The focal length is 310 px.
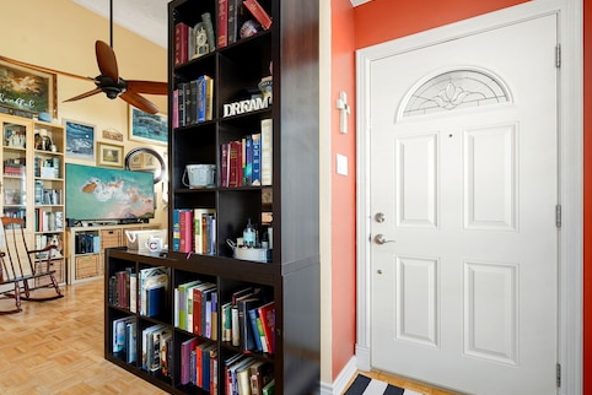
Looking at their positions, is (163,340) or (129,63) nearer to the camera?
(163,340)

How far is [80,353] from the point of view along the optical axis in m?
2.09

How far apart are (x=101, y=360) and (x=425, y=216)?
245 cm

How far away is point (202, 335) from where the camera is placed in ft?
5.20

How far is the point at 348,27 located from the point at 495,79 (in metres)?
0.97

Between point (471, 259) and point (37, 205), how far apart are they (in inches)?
186

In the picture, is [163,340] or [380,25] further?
[380,25]

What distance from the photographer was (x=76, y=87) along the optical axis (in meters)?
4.17

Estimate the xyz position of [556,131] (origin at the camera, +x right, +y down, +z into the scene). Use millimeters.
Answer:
(1349, -338, 1740)

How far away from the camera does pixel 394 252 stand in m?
2.10

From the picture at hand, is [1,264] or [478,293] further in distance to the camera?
[1,264]

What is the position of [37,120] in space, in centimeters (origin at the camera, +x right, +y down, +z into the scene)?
(-331, -98, 367)

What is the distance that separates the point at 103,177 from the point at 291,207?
13.6ft

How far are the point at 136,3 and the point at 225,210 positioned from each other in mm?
3364

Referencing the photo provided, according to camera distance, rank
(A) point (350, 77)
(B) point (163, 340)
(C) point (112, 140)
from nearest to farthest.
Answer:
(B) point (163, 340)
(A) point (350, 77)
(C) point (112, 140)

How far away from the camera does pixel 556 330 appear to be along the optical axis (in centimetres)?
170

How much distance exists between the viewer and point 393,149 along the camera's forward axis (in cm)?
212

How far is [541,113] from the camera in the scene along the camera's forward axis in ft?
5.82

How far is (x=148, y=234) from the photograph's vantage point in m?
2.08

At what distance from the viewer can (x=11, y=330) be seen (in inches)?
95.2

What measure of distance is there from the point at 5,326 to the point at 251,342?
2.65 metres

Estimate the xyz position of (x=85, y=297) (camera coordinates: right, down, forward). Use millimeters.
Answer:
(-2555, 1211, 3429)

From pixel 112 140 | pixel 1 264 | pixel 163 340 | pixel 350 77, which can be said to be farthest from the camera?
pixel 112 140
